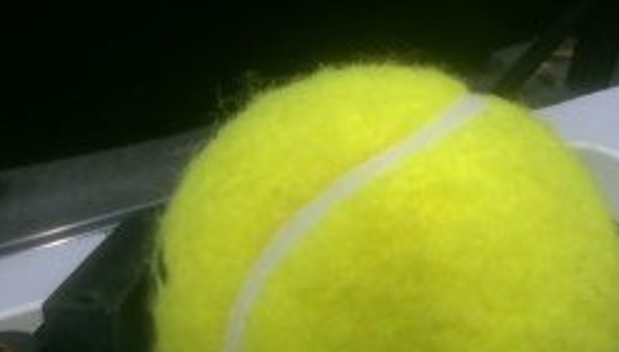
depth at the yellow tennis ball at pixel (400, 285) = 6 cm
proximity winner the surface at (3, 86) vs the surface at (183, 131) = the surface at (3, 86)
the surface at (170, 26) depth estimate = 103 cm
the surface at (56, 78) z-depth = 105 cm
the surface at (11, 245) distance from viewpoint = 120 cm
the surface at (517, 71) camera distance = 137 cm
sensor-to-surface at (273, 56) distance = 114 cm
